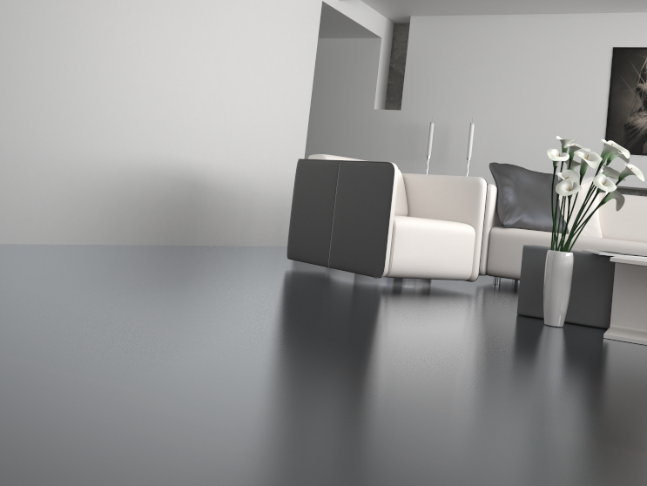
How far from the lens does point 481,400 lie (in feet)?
5.77

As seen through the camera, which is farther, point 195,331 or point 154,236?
point 154,236

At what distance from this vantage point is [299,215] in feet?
15.1

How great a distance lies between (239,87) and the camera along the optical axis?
587cm

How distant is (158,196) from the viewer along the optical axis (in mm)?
5216

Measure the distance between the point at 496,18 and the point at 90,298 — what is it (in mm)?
6037

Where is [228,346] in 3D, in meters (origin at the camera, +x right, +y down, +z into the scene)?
(-0.25, 0.27, 2.05)

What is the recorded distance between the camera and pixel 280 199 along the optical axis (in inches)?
262

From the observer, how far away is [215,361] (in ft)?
6.10

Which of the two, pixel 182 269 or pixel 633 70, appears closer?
pixel 182 269

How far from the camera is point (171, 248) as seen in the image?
513 centimetres

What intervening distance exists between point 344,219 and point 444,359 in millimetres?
2124

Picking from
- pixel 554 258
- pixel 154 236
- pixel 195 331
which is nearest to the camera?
pixel 195 331

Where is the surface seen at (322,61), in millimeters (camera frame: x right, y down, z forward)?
(-11, -2031, 8431)

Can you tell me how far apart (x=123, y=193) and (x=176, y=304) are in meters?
2.42

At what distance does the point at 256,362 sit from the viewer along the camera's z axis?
6.20 ft

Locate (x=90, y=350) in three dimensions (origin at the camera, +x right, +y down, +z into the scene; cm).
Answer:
(-54, 25, 182)

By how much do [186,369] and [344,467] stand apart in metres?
0.62

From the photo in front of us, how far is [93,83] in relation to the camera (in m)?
4.54

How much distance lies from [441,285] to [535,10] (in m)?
3.83

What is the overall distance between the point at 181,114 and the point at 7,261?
2.20 metres

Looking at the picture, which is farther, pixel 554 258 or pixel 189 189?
pixel 189 189

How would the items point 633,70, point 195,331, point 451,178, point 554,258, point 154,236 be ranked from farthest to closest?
point 633,70
point 154,236
point 451,178
point 554,258
point 195,331
